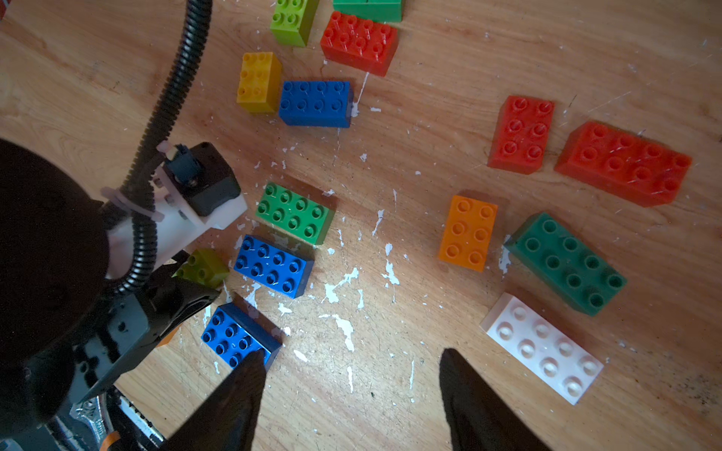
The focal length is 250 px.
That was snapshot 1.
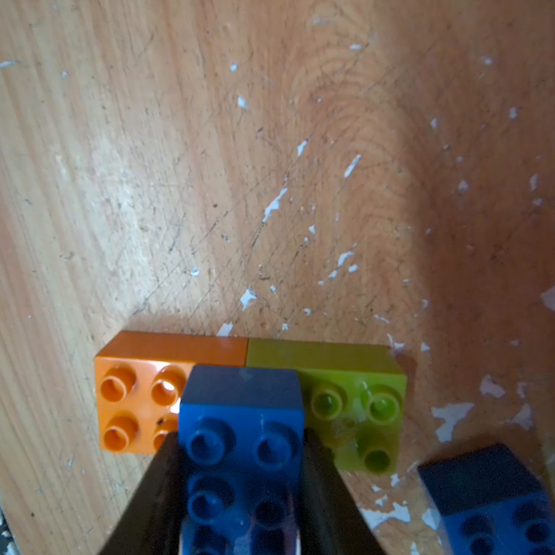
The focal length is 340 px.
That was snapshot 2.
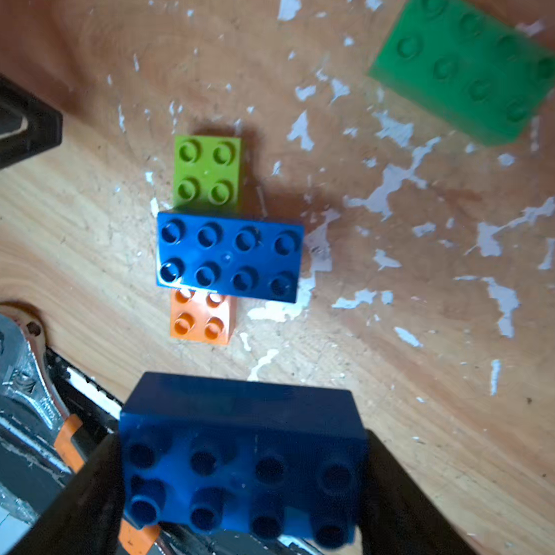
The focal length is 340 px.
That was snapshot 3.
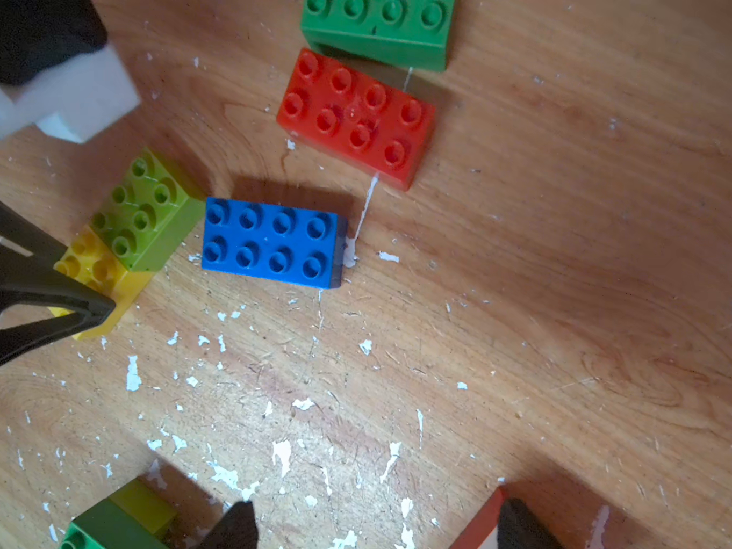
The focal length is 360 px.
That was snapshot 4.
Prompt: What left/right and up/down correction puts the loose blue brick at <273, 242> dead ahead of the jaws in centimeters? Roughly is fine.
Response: left by 5 centimeters, then up by 4 centimeters

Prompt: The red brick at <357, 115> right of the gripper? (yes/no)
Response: no

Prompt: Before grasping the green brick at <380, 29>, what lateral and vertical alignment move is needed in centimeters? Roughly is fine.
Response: left by 0 centimeters, then up by 12 centimeters

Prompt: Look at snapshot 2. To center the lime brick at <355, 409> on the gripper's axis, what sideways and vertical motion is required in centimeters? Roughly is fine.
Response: right by 3 centimeters, then up by 0 centimeters

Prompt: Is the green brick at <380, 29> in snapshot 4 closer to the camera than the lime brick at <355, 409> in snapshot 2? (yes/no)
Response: no

